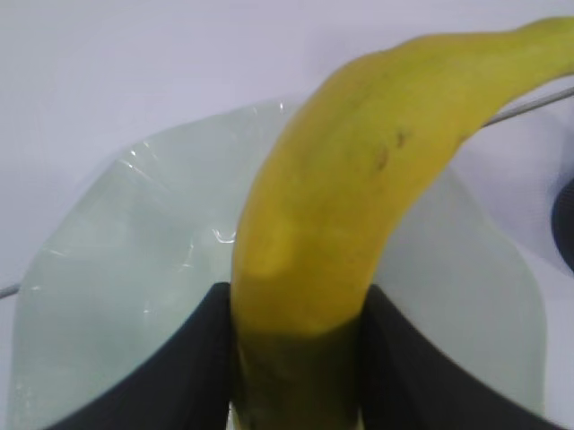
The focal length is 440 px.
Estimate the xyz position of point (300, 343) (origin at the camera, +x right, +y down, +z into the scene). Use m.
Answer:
(0.003, 0.031, 0.097)

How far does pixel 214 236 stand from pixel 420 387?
0.565 ft

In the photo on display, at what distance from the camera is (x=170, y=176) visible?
247 mm

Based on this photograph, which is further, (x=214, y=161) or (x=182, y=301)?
(x=214, y=161)

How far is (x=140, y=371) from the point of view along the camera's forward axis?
77 mm

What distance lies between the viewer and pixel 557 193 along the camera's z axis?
24.8 centimetres

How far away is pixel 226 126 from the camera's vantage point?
0.26m

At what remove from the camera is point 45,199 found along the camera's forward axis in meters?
0.26

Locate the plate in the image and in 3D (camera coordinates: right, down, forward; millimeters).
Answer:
(117,295), at (-87, 48, 227)

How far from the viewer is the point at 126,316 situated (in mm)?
223

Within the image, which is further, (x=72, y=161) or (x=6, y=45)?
(x=6, y=45)

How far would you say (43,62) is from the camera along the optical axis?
0.29 m

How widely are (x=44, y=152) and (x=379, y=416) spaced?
0.25m

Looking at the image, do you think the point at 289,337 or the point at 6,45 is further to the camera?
the point at 6,45

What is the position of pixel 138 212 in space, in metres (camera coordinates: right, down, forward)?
(-0.081, 0.007, 0.242)

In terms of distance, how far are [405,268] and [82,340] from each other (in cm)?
16.8

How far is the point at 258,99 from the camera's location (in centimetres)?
27.6

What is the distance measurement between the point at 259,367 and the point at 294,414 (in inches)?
0.53

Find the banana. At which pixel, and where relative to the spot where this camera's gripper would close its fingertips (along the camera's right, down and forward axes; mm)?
(359,197), offset (13, -32, -29)
